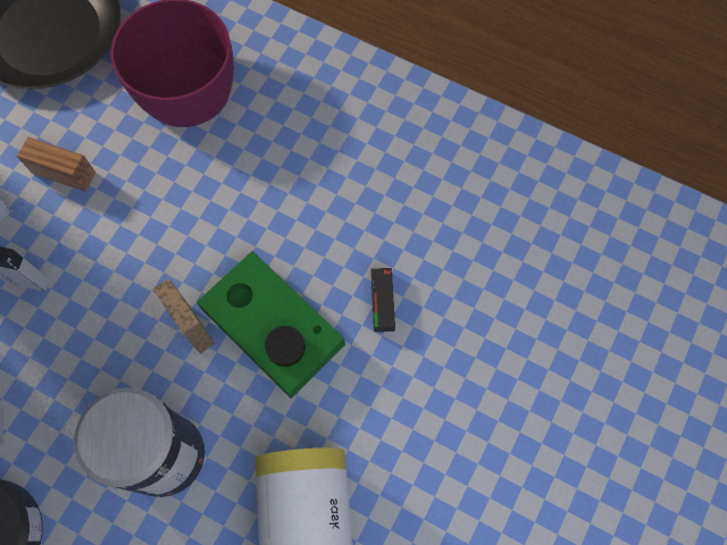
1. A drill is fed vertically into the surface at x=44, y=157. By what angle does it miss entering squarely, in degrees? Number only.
1
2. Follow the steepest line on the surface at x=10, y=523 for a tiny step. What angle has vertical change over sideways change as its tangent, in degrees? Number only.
0
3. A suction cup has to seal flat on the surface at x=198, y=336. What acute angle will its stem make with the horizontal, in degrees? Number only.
0
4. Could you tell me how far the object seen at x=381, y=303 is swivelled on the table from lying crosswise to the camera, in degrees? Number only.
87
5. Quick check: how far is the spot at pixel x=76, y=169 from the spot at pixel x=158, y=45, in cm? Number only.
15.2
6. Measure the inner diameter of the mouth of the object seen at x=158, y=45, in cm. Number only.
10.0
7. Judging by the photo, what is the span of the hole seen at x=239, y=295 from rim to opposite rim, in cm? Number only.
2.2
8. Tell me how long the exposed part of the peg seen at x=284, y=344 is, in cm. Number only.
1.0
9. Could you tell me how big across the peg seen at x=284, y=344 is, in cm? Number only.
3.2
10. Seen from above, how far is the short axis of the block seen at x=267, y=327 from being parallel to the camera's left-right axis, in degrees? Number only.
46
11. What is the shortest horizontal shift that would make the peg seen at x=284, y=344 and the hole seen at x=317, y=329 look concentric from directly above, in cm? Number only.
3.0
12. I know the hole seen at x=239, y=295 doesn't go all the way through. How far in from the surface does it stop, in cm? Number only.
1.5
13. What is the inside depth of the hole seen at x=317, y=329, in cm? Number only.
0.5
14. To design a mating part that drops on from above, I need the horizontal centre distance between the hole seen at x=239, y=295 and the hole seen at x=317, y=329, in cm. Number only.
7.2
